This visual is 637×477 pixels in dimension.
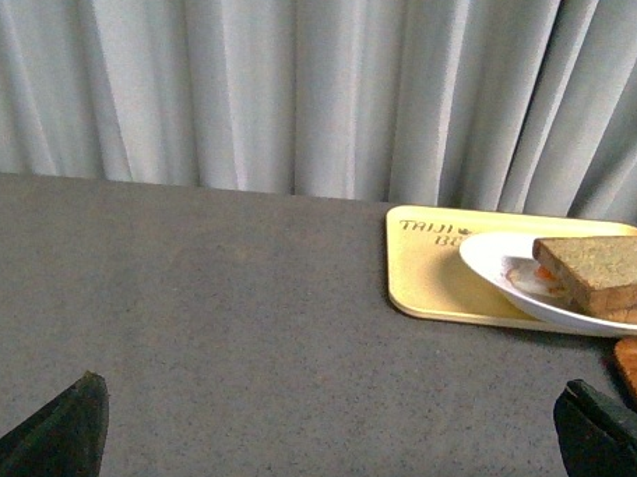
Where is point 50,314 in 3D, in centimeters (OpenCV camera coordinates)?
(-25.0, 7.1, 49.9)

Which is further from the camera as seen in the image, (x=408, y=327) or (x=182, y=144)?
(x=182, y=144)

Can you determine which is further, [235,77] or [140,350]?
[235,77]

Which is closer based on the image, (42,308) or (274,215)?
(42,308)

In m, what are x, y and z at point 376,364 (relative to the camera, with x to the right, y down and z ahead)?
(0.048, 0.105, 0.461)

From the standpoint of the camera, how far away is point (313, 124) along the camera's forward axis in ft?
2.35

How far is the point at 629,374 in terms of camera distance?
1.515ft

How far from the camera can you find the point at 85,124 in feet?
2.42

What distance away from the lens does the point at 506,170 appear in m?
0.73

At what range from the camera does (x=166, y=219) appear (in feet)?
2.26

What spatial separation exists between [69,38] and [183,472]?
0.56 metres

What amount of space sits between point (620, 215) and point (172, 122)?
602mm

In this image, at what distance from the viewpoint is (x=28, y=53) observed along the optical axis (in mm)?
683

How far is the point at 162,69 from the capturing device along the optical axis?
0.69 meters

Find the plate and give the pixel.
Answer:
(502, 274)

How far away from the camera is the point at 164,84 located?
0.70 m

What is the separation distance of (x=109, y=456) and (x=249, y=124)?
1.544 ft

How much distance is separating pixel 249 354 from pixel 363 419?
115 millimetres
